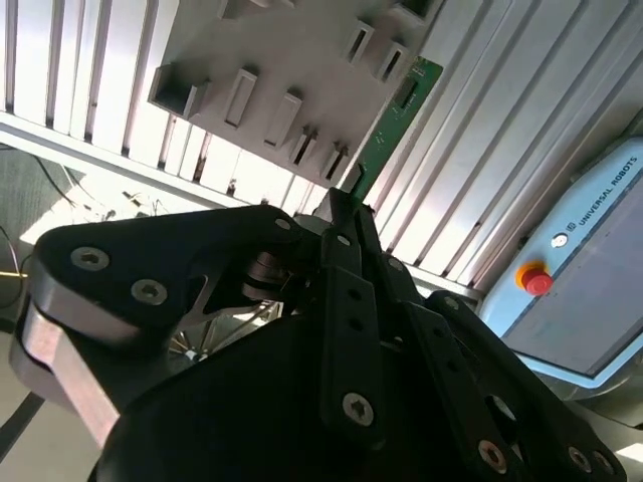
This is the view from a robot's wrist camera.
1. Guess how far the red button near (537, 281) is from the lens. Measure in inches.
16.8 inches
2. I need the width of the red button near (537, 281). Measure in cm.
3.1 centimetres
